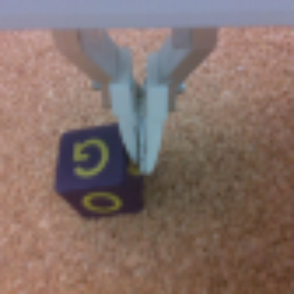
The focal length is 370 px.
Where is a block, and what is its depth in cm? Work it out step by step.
Pixel: (96, 173)
Opposite edges: (99, 127), (99, 215)
Apparent size = 215 - 127 = 88 px
Physical size ≈ 4.4 cm
Depth = focal length * physical size / apparent size = 370 * 4.4 / 88 = 18.5 cm
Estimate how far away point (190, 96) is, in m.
0.229
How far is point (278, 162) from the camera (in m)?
0.194
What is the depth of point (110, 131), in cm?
18.0
